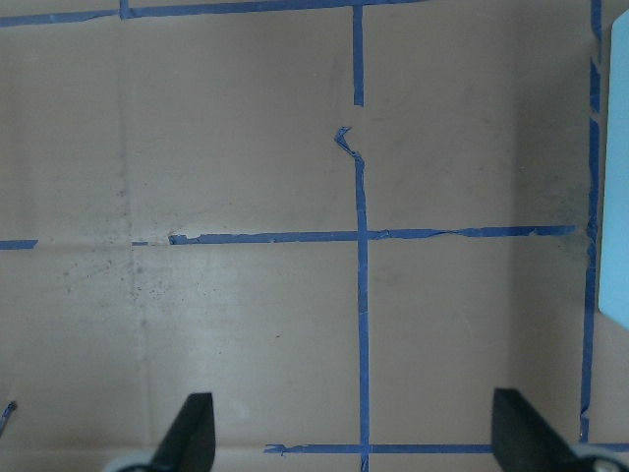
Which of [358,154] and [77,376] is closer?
[358,154]

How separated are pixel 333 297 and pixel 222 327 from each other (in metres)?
0.128

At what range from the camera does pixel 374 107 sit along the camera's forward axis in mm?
470

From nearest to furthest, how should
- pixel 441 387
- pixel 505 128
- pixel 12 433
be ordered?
pixel 505 128 → pixel 441 387 → pixel 12 433

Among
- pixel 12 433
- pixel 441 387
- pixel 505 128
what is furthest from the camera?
pixel 12 433

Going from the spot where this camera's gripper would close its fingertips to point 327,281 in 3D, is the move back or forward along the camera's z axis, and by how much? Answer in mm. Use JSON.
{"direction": "forward", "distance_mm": 333}

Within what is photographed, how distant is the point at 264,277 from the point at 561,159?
0.334 meters

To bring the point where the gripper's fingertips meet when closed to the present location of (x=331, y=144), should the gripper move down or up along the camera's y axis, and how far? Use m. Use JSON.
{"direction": "up", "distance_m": 0.153}

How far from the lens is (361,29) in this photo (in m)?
0.463

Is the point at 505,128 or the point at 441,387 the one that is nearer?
the point at 505,128

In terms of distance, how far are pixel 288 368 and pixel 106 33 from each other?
1.336ft

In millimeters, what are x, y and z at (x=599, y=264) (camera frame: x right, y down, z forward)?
(292, 33, 475)

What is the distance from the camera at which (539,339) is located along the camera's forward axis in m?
0.487

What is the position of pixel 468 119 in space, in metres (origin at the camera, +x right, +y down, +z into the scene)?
(0.152, -0.117, 0.467)

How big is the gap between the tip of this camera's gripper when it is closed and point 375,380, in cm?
36.0

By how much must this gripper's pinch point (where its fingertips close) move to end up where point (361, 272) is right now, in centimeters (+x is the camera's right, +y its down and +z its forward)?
(3.3, -1.7, 33.0)

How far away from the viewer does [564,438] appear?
0.497 meters

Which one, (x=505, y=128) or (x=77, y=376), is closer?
(x=505, y=128)

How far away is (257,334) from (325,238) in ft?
0.432

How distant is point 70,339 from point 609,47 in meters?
0.653

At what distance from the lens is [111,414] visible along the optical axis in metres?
0.521

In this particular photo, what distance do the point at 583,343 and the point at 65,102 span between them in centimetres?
61.2

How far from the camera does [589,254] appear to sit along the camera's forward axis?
47.4 cm

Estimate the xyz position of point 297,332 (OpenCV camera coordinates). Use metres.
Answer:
(-0.025, 0.110, 0.500)

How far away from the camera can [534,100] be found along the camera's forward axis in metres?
0.461

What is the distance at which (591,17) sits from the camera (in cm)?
45.0

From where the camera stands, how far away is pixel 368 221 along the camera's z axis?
48.3cm
